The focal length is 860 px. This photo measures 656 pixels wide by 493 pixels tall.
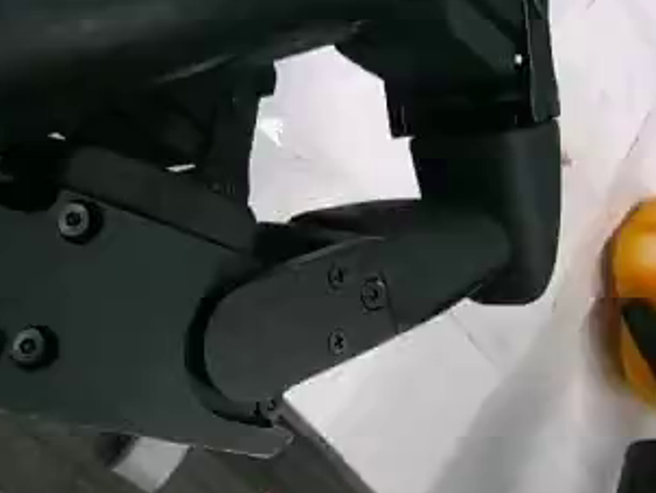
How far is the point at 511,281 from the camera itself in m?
0.143

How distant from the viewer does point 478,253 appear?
13.1cm

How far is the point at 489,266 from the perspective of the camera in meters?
0.134

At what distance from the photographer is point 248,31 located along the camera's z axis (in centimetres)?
7.3

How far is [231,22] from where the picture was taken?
0.233 ft

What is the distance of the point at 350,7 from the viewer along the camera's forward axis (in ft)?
0.262
